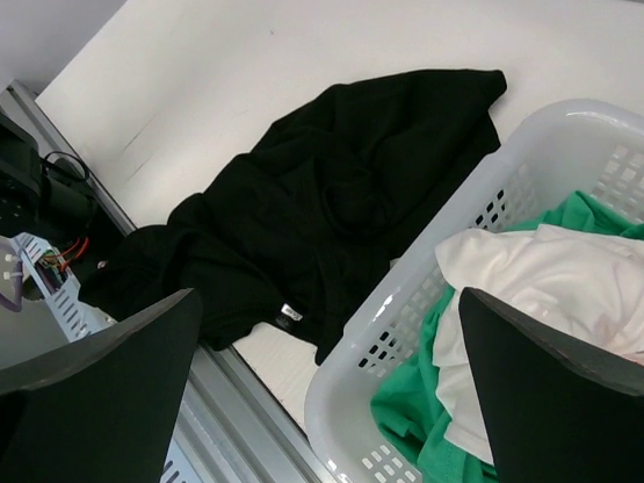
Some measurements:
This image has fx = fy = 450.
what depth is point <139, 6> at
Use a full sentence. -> The distance between the lens and point <139, 6> is 632 mm.
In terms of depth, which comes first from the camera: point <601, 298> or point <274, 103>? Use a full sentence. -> Looking at point <601, 298> and point <274, 103>, the camera sits closer to point <601, 298>.
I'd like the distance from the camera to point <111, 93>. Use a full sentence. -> Point <111, 93> is at a depth of 590 mm.
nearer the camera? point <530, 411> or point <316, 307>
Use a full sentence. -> Of point <530, 411> and point <316, 307>, the lower depth value goes to point <530, 411>.
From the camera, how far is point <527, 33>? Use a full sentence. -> The photo places point <527, 33> at a depth of 410 mm.
